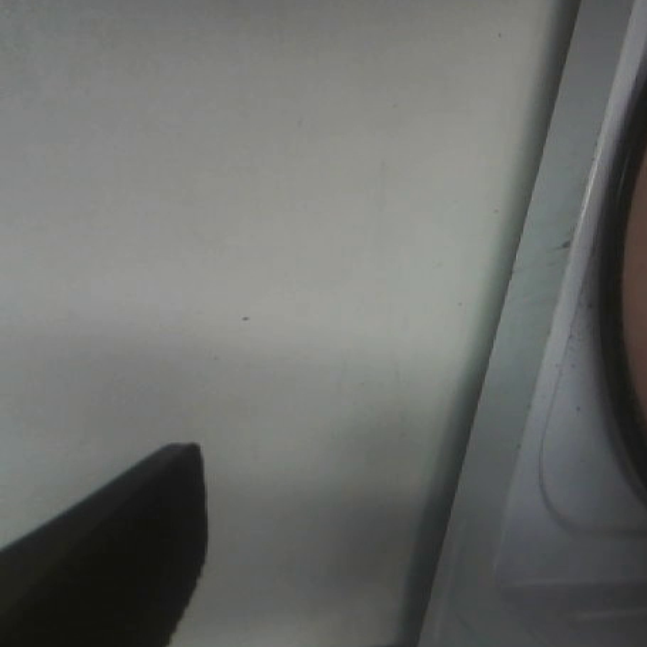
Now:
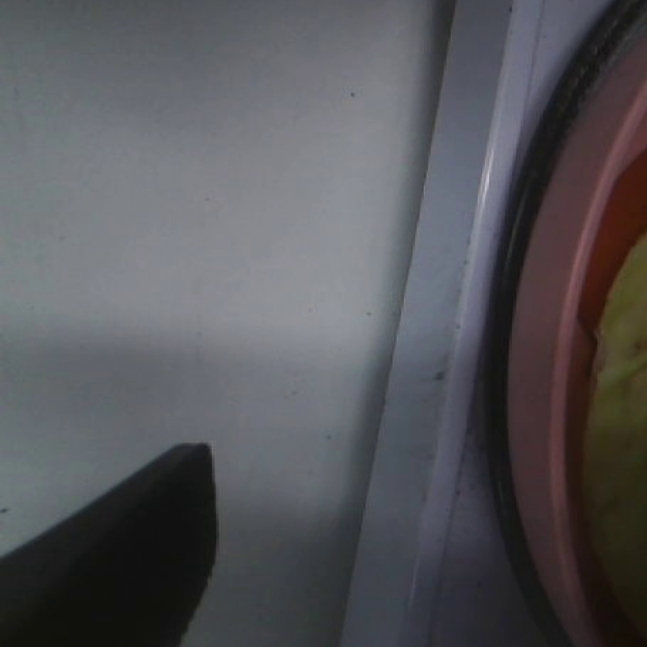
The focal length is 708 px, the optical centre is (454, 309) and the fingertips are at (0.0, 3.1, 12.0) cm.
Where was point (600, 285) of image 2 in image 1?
out of view
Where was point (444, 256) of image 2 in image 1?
[572, 157]
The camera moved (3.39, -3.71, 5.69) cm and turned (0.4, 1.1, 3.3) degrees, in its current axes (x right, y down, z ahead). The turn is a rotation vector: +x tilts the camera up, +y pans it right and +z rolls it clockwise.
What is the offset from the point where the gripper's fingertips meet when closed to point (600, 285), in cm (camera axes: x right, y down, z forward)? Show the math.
In image 1: out of view, so can't triangulate
Depth by eye ≈ 15.6 cm
Right of the camera = (x - centre x) · depth / focal length = (600 - 454) · 15.6 / 708 = 3.2 cm
Down from the camera = (y - centre y) · depth / focal length = (285 - 309) · 15.6 / 708 = -0.5 cm
From the fingertips = (right, down, depth) - fingertips = (3.2, -0.5, 15.6) - (0.0, 3.1, 12.0) = (3.2, -3.6, 3.6) cm
Between the fingers? no
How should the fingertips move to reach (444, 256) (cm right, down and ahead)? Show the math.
In image 1: (572, 157)
Lens distortion: small
With the camera's turn undone = (572, 157) rotated by (-0.4, -1.1, -3.3) degrees = (549, 156)
Parallax in x = 549 - 444 = 105 px
Pixels from centre = 549 - 454 = 95 px
Depth = (focal length · move right - pixels from centre · move ahead) / parallax = (708 · 3.39 - 95 · 5.69) / 105 = (2400.12 - 540.55) / 105 = 1859.57 / 105 = 17.7 cm
Right of the camera = (x - centre x) · depth / focal length = (444 - 454) · 17.7 / 708 = -0.2 cm
Down from the camera = (y - centre y) · depth / focal length = (256 - 309) · 17.7 / 708 = -1.3 cm
From the fingertips = (right, down, depth) - fingertips = (-0.2, -1.3, 17.7) - (0.0, 3.1, 12.0) = (-0.2, -4.4, 5.7) cm
Between the fingers? no
